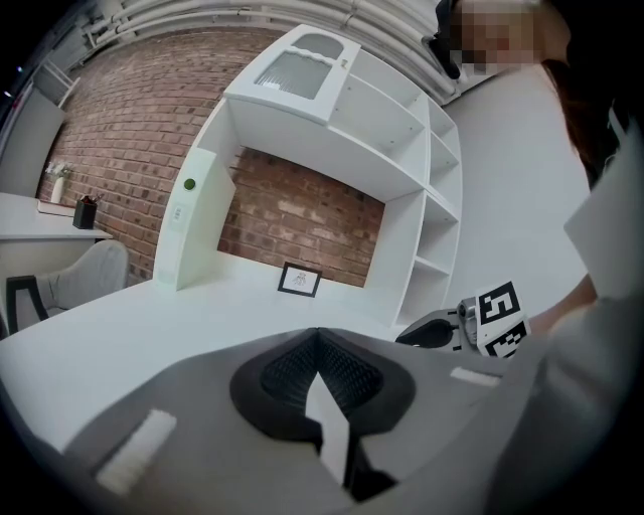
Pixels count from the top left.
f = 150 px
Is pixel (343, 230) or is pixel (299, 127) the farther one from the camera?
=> pixel (343, 230)
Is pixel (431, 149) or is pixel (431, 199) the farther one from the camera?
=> pixel (431, 149)
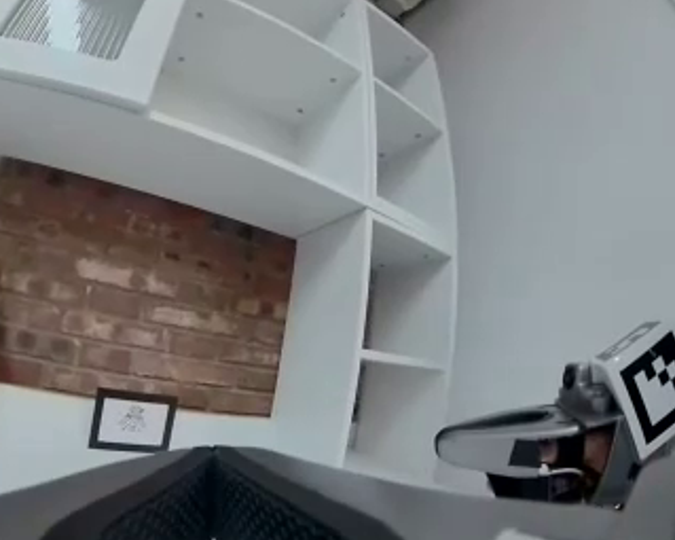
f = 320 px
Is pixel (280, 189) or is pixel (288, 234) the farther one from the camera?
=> pixel (288, 234)
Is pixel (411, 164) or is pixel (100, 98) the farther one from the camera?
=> pixel (411, 164)
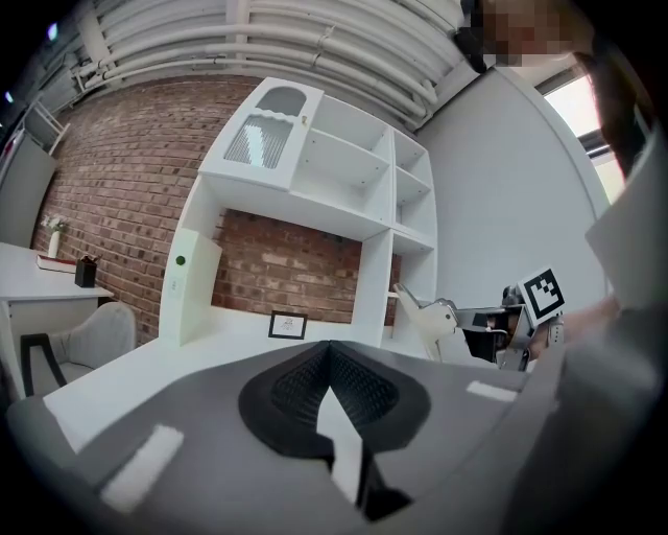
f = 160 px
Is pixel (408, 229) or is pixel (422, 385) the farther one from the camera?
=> pixel (408, 229)
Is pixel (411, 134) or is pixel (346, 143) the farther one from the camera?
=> pixel (411, 134)
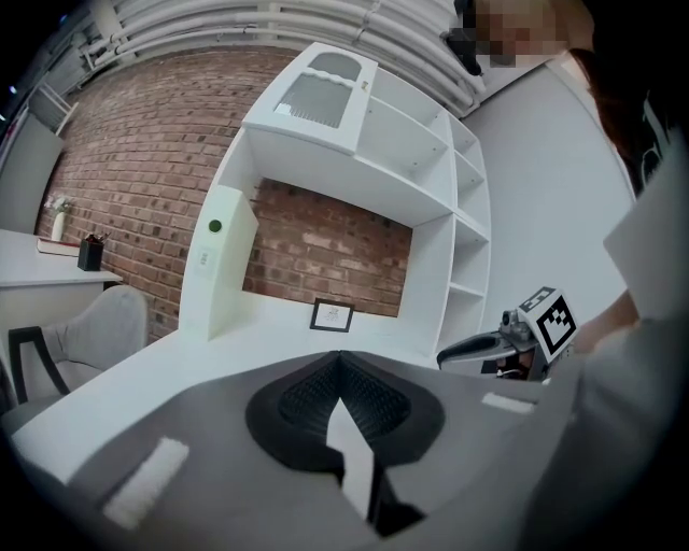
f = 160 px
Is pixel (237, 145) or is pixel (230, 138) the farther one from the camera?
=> pixel (230, 138)
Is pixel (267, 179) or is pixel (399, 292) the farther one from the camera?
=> pixel (399, 292)
